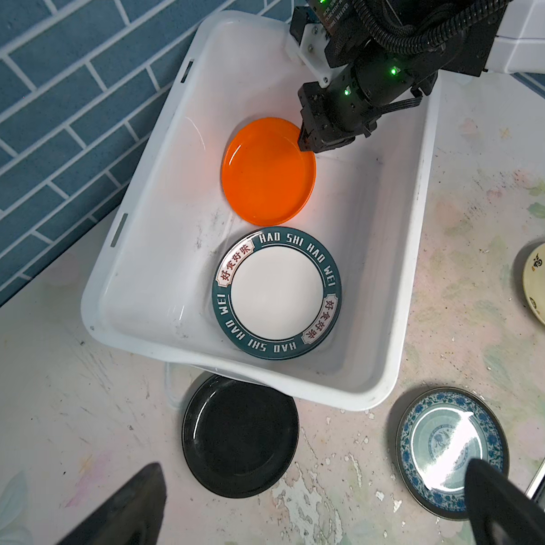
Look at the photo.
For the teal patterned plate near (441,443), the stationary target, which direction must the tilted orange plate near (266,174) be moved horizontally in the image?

right

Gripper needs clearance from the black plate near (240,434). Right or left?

right

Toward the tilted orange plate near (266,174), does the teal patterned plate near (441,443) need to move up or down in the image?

up

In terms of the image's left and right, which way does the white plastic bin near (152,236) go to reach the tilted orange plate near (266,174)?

right

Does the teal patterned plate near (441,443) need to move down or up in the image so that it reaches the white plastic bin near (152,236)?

up

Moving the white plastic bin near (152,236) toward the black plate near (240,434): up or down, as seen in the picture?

down

